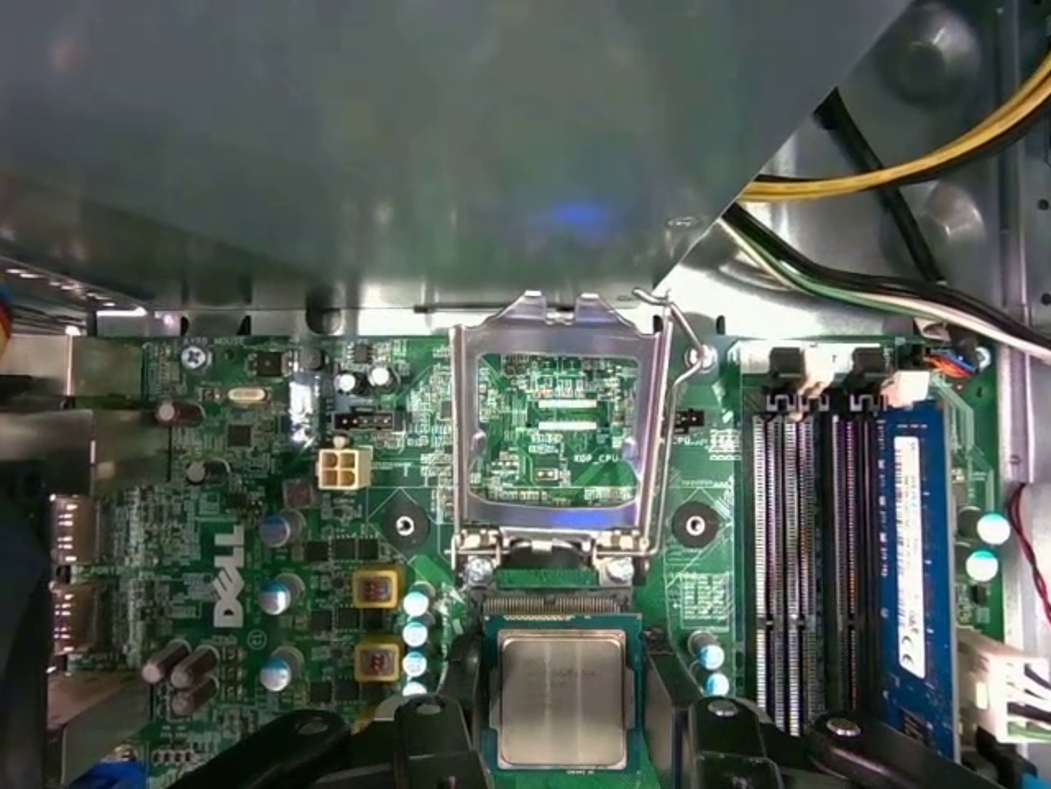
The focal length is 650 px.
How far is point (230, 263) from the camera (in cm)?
13.1
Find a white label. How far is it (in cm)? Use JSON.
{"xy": [907, 447], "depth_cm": 14.9}
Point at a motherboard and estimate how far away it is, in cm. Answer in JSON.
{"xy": [312, 558], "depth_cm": 16.9}
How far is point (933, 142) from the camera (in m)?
0.183
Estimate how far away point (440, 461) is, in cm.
17.0
